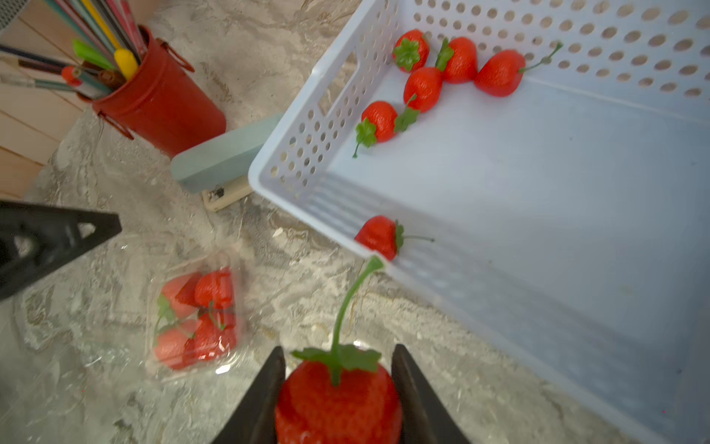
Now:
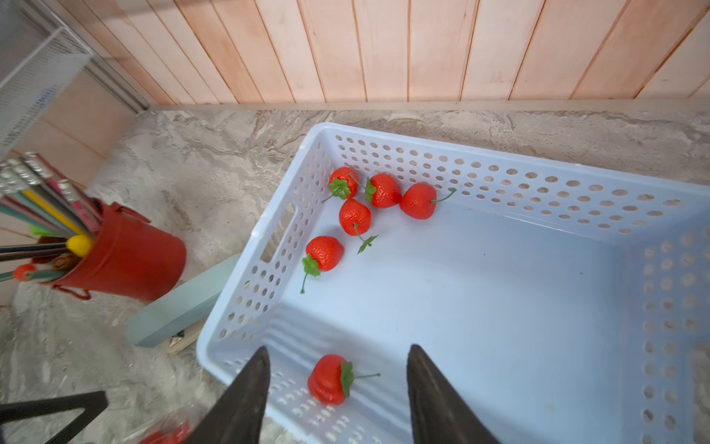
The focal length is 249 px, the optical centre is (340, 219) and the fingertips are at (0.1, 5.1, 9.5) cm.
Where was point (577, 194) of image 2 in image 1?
out of view
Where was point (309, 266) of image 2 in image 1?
[363, 133]
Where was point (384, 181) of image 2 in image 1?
[462, 46]
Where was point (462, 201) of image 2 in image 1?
[554, 80]
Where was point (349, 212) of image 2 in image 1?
[416, 79]
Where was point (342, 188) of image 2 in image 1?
[410, 54]
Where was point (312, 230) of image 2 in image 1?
[369, 101]
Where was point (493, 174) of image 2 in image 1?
[604, 42]
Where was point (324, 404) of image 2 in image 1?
[376, 251]
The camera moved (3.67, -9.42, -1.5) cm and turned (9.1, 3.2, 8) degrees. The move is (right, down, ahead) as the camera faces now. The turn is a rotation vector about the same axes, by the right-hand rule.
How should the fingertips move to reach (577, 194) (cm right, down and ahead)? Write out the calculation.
Match in image 1: out of view, so can't triangulate
Depth by eye ≈ 22.0 cm
Right of the camera = (x - centre x) * depth / focal length = (577 - 340) * 22.0 / 249 = 20.9 cm
Down from the camera = (y - centre y) * depth / focal length = (194 - 219) * 22.0 / 249 = -2.2 cm
Offset = (right, down, depth) - fingertips = (20.9, -2.2, 22.0) - (0.1, 5.1, 9.5) = (20.8, -7.3, 12.5) cm
Between the fingers? no
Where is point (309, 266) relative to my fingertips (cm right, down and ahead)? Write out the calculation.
Match in image 1: (363, 133)
Lens distortion: small, but non-square pixels can throw off triangulation
Depth by eye ≈ 28.1 cm
Right of the camera ≈ -3.6 cm
Down from the camera ≈ 5.0 cm
Offset = (right, down, depth) - fingertips = (-3.6, 5.0, 28.1) - (0.1, 5.1, 9.5) = (-3.7, -0.1, 18.6) cm
Between the fingers? no
